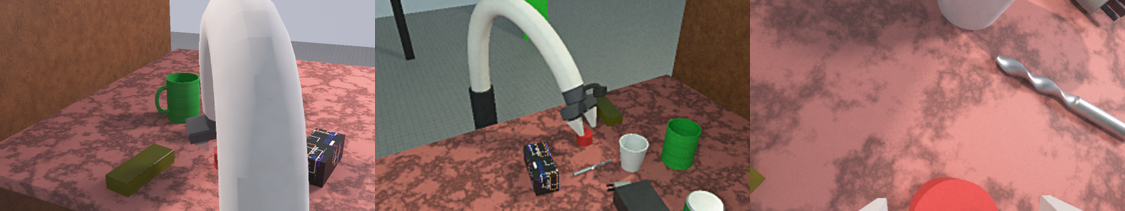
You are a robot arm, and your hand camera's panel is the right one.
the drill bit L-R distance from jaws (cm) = right by 8.3
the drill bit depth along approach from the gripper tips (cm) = 7.5
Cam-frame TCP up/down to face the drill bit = up
